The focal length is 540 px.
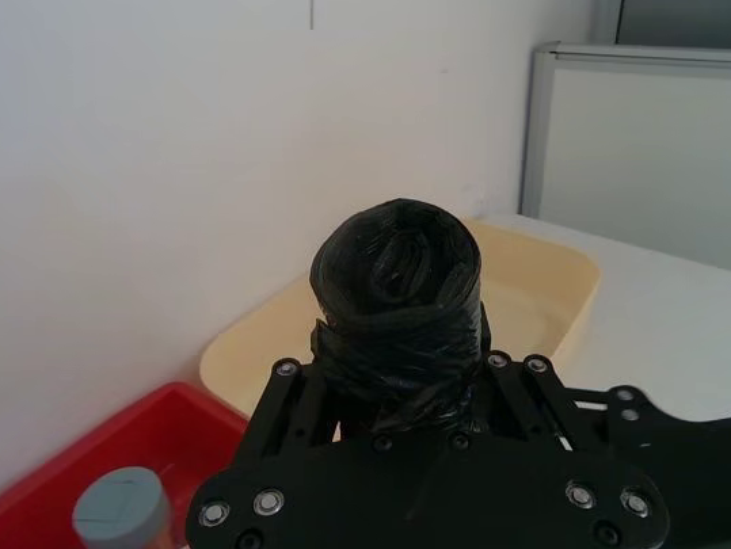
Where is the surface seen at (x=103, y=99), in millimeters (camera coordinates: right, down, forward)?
(-168, -112, 347)

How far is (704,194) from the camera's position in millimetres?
788

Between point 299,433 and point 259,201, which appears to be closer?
point 299,433

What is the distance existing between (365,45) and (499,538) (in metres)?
0.51

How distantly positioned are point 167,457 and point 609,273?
1.905 feet

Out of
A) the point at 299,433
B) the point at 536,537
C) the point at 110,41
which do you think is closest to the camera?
the point at 536,537

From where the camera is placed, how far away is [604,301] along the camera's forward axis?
653mm

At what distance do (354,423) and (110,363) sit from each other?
0.32m

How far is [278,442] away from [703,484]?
159 mm

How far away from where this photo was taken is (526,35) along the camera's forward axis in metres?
0.79

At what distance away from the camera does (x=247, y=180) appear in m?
0.46

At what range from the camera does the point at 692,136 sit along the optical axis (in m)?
0.76

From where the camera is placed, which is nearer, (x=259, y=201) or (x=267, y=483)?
(x=267, y=483)

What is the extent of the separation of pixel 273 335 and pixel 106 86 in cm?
27.2

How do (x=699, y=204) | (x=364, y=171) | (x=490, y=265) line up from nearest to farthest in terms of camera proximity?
(x=364, y=171) < (x=490, y=265) < (x=699, y=204)

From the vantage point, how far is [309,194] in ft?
1.74

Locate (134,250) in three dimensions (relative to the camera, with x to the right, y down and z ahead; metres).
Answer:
(-0.169, -0.018, 0.398)

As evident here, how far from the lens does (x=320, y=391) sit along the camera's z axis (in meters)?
0.15

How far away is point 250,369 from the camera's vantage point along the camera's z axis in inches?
19.77

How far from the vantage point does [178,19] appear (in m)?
0.37

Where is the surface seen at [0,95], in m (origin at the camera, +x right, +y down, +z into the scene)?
(-0.203, -0.100, 0.303)

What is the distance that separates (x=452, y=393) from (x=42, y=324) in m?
0.32
